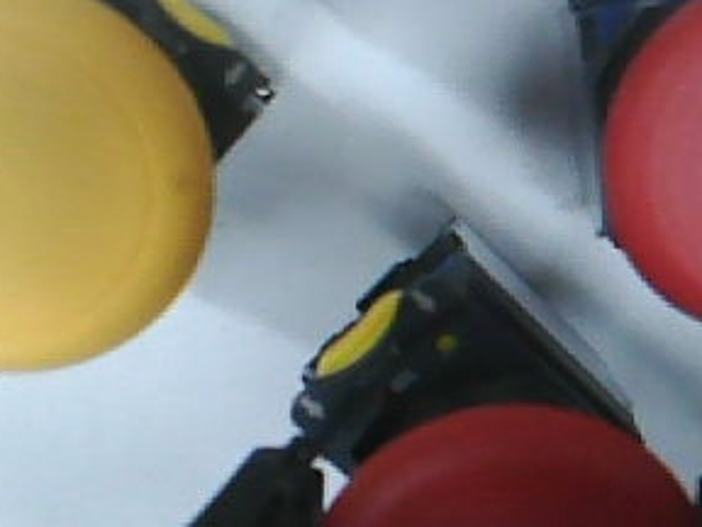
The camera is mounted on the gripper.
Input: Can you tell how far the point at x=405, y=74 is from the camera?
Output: 0.190 m from the camera.
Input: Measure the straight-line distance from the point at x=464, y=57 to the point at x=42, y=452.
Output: The distance is about 0.094 m.
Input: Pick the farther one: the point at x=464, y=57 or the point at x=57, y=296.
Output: the point at x=464, y=57
